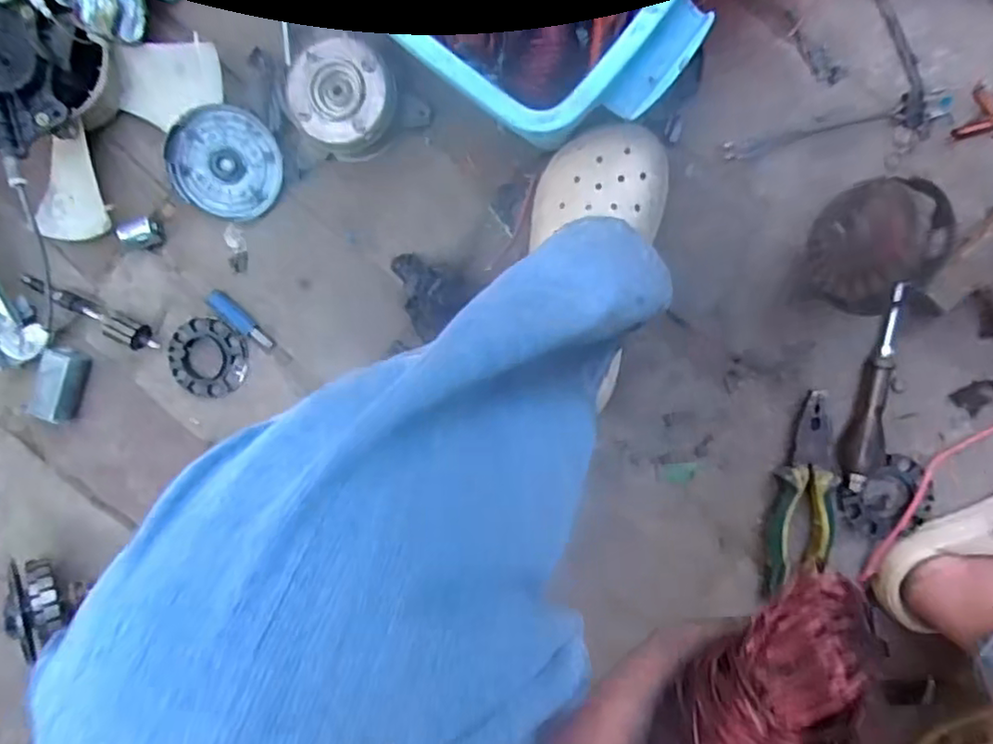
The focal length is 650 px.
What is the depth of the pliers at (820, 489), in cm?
57.5
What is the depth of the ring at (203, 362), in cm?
62.3
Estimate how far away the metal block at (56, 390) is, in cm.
61.9
